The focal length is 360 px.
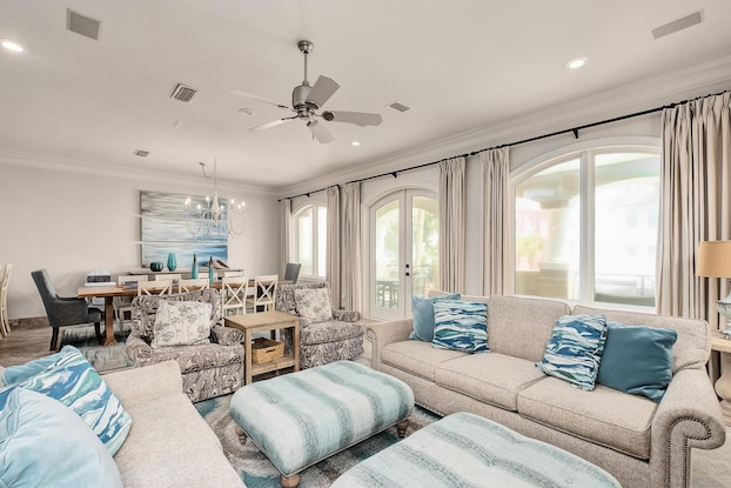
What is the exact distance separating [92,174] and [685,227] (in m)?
8.12

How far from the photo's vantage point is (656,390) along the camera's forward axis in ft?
6.32

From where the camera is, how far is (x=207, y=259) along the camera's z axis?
7.27m

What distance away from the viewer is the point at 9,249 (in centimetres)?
553

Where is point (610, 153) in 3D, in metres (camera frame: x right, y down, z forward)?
(2.47, -0.91, 3.59)

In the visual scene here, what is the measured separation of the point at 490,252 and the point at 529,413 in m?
2.39

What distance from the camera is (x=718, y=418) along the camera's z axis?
146 centimetres

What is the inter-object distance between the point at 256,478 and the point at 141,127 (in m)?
4.16

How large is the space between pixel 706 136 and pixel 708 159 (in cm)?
19

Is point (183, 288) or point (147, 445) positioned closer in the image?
point (147, 445)

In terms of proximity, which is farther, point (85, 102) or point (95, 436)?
point (85, 102)

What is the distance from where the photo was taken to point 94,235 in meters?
6.18

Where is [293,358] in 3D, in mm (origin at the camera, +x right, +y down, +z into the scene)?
(-721, 1137, 3538)

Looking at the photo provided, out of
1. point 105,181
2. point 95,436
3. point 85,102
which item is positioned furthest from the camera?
point 105,181

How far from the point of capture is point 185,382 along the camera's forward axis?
2.78 m

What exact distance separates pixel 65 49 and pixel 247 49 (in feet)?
4.41

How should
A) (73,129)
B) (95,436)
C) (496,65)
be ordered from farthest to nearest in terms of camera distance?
1. (73,129)
2. (496,65)
3. (95,436)

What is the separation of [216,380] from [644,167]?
14.3ft

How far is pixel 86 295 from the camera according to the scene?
4.15 meters

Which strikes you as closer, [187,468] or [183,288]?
[187,468]

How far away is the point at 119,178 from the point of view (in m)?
6.41

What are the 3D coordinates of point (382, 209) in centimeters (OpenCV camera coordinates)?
(29, -58, 608)

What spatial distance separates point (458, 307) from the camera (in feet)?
9.83
